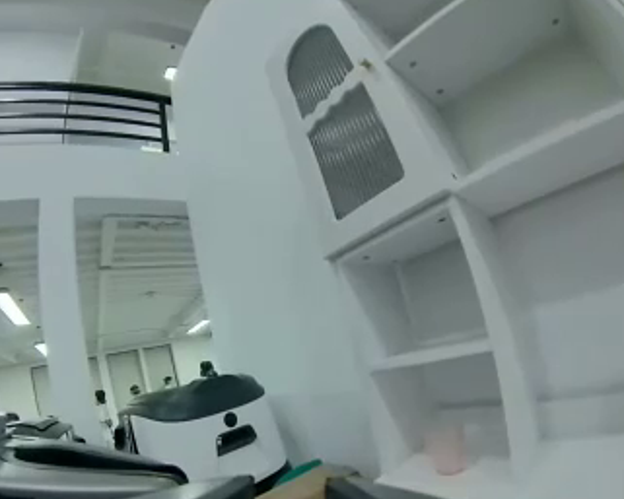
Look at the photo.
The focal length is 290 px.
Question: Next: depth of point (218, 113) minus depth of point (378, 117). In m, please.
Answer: About 1.15 metres

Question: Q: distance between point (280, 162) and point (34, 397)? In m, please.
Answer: About 5.62 metres

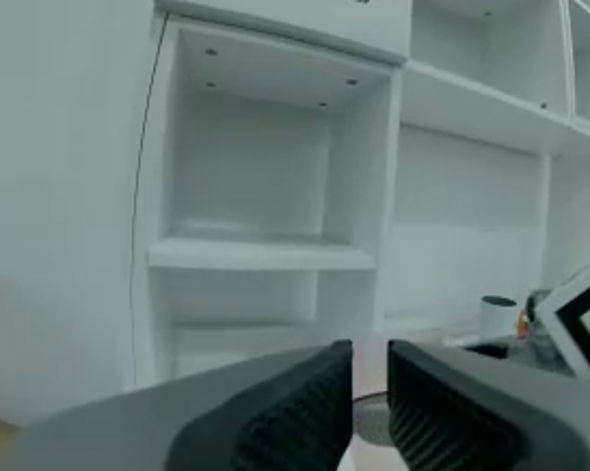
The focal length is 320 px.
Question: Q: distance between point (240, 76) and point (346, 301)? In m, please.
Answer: About 0.36 metres

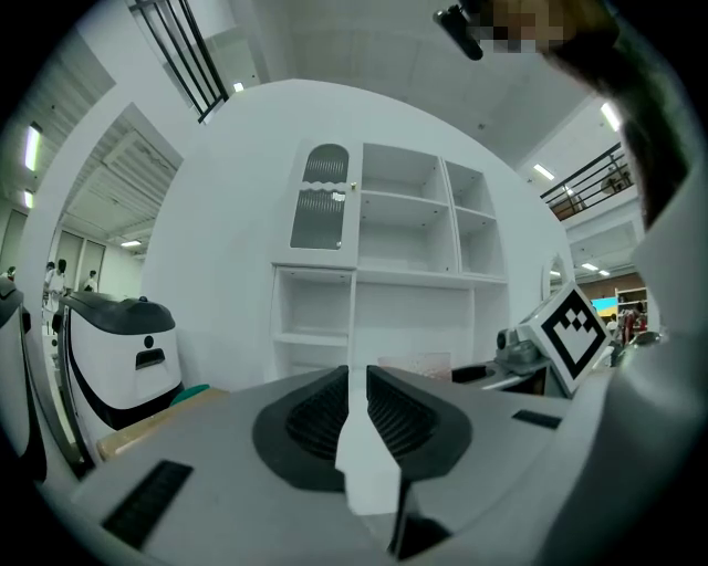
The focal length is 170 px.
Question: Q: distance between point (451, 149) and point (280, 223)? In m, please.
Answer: About 1.42 metres

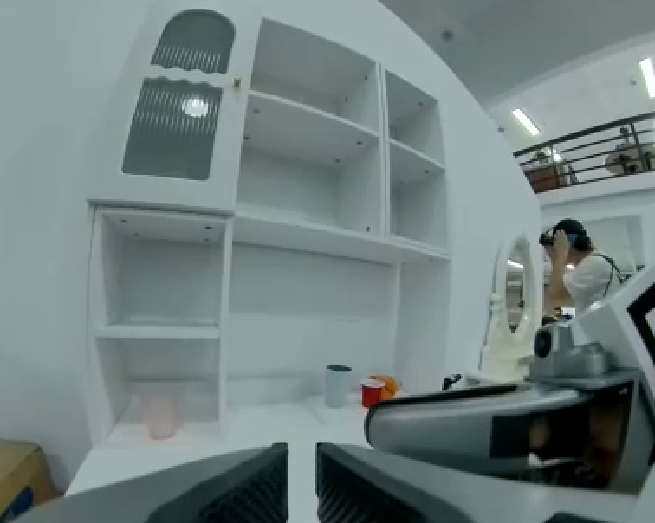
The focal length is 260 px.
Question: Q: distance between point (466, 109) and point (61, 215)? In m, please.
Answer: About 2.05 metres

